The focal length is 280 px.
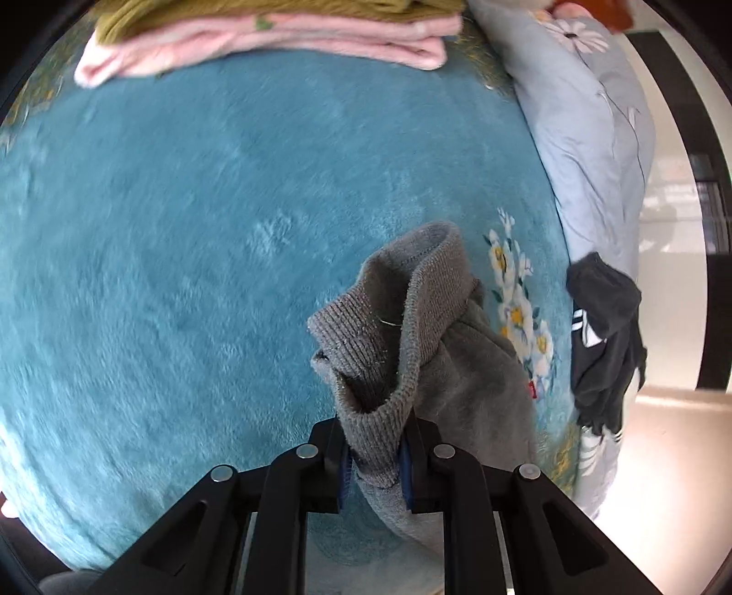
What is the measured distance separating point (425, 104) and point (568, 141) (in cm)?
29.1

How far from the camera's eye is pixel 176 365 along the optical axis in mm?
109

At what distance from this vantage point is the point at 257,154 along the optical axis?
0.127m

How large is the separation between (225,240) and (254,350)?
0.188 ft

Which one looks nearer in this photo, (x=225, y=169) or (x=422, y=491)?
(x=422, y=491)

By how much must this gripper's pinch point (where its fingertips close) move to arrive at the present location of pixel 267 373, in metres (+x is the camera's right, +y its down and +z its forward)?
(-0.052, -0.008, 0.005)

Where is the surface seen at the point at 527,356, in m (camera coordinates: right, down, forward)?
(0.181, 0.042, 0.285)

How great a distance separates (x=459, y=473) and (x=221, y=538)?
63 mm

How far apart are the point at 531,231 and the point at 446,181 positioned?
16.1 centimetres

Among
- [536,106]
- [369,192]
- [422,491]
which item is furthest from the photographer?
[536,106]

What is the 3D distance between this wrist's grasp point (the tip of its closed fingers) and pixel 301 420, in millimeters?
45

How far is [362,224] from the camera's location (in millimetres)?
165

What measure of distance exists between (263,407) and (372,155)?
0.172 m

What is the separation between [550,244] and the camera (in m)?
0.328

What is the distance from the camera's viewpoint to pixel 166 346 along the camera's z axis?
106mm

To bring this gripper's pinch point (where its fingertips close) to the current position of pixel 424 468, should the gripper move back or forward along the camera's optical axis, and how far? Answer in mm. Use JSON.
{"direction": "back", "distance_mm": 58}

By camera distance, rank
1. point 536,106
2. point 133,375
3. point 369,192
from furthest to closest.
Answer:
point 536,106, point 369,192, point 133,375

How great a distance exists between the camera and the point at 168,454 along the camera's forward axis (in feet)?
0.337

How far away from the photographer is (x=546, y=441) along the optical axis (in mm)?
339

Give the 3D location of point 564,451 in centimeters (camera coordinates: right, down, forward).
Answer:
(37.4, 25.2, 40.3)

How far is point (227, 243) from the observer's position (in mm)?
123

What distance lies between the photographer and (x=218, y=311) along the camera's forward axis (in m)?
0.121

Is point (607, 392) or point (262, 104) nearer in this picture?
point (262, 104)

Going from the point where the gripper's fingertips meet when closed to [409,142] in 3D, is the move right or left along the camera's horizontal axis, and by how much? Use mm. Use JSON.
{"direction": "right", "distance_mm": 31}

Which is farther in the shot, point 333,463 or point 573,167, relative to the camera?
point 573,167

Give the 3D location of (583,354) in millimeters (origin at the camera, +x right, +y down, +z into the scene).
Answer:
(356, 56, 368)
